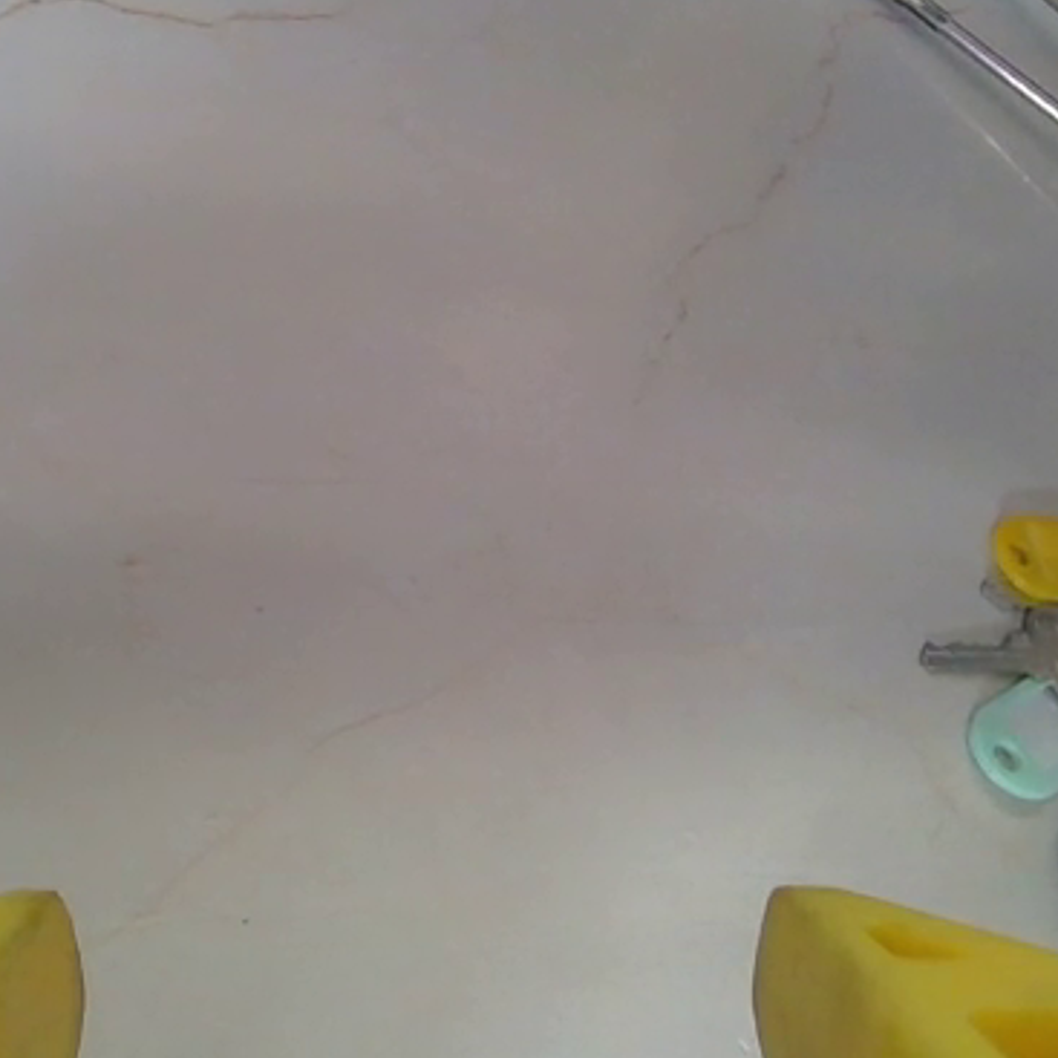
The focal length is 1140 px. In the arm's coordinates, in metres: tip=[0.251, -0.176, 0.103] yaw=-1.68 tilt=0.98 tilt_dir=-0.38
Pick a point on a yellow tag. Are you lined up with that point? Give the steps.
Yellow tag: pixel (1053, 557)
Where the gripper would land if lowered vertically: (197, 1020)
Offset right in the image ≈ 0.194 m
Offset up in the image ≈ 0.103 m
Image right, in the arm's axes = (cos(yaw), sin(yaw)) = (cos(-1.68), sin(-1.68)) = (-0.109, -0.994)
Image up, in the arm's axes = (-sin(yaw), cos(yaw)) = (0.994, -0.109)
Move = offset right × image right + offset up × image up = 0.194 × (-0.109, -0.994) + 0.103 × (0.994, -0.109) = (0.081, -0.204) m
Target = tip + move = (0.251, -0.176) + (0.081, -0.204) = (0.332, -0.380) m
Length of the move = √(0.081² + (-0.204)²) = 0.219 m
Lined up (within 0.02 m)? 0.219 ≥ 0.02, so no
